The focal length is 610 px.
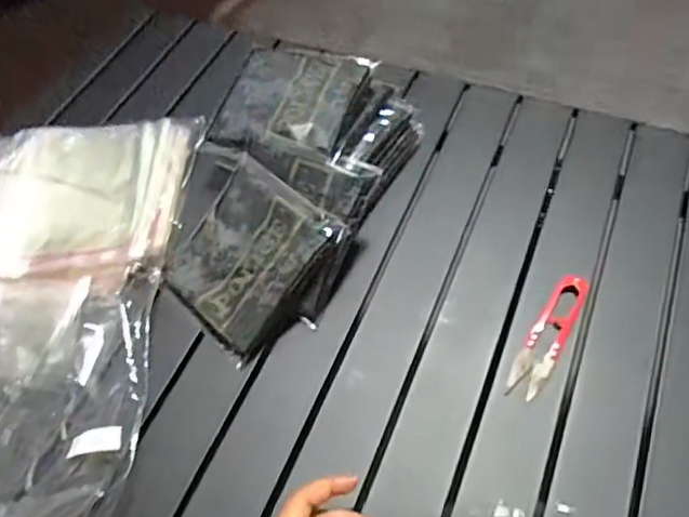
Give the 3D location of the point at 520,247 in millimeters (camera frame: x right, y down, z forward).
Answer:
(158, -10, 546)

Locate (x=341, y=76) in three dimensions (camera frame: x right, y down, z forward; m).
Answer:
(-0.003, -0.173, 0.576)

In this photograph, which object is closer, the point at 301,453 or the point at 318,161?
the point at 301,453

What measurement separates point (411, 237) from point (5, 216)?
383mm

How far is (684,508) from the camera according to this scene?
0.42m

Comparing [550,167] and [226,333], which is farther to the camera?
[550,167]

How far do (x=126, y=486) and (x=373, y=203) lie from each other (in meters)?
0.31

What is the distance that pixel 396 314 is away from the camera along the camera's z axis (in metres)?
0.51

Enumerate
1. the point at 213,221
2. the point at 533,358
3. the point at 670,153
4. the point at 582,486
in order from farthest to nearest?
the point at 670,153 → the point at 213,221 → the point at 533,358 → the point at 582,486

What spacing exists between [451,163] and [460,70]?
2.719ft

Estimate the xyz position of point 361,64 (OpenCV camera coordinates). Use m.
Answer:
(0.017, -0.190, 0.595)

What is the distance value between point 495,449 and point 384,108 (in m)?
0.32

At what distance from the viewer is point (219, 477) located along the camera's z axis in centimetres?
45.0

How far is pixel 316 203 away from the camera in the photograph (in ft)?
1.67

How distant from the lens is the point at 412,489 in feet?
1.43

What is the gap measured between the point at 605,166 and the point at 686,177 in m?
0.07

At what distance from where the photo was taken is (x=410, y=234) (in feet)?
1.83

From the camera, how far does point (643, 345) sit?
1.592ft

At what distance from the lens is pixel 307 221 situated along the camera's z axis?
1.625 feet

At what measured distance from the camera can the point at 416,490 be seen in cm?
43.5

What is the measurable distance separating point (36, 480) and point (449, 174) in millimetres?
434

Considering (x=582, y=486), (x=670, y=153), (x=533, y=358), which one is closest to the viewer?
(x=582, y=486)

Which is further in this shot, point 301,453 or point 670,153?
point 670,153
